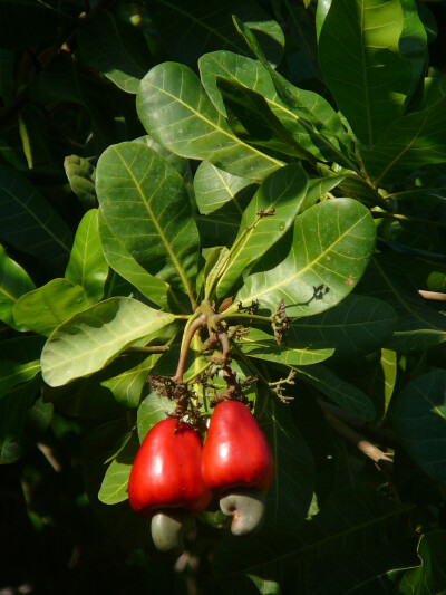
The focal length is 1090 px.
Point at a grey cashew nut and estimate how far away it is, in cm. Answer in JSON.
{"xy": [243, 510], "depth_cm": 75.8}
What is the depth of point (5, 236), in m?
0.999
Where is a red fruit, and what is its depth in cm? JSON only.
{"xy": [168, 470], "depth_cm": 76.5}
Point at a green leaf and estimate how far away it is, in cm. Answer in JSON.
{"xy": [149, 212], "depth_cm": 88.8}
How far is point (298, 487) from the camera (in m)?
0.952
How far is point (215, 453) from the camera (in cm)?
76.4
